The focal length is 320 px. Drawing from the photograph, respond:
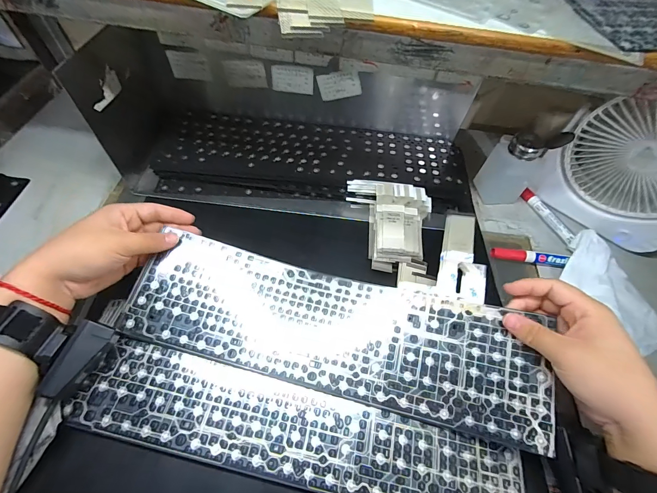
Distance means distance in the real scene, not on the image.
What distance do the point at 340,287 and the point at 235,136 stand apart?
29.6 cm

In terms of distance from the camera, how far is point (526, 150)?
42.7cm

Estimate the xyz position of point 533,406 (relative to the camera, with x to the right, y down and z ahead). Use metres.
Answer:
(0.187, 0.146, 0.292)

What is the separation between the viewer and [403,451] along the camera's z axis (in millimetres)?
297

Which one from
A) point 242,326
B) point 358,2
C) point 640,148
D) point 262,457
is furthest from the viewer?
point 640,148

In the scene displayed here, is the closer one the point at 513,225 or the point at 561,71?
the point at 561,71

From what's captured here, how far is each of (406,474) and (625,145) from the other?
18.03 inches

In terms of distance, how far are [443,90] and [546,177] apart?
20.2cm

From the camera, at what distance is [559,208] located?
0.492 m

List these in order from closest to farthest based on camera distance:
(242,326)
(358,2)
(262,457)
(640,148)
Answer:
(358,2) < (262,457) < (242,326) < (640,148)

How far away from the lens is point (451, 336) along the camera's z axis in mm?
330

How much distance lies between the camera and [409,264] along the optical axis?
0.398 meters

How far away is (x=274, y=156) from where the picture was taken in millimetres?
475

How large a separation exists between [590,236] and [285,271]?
41.1cm

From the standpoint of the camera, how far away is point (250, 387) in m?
0.317

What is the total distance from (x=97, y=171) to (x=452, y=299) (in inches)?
20.02

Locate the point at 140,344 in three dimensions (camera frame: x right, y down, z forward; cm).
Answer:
(-19.6, 10.2, 33.4)

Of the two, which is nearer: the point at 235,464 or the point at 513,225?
the point at 235,464

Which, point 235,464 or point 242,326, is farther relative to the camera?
point 242,326

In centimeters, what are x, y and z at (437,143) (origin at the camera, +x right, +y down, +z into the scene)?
(17.6, -16.6, 51.6)

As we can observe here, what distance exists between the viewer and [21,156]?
47.0 cm

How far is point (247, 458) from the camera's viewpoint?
28.5cm

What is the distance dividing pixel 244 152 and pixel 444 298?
1.128ft
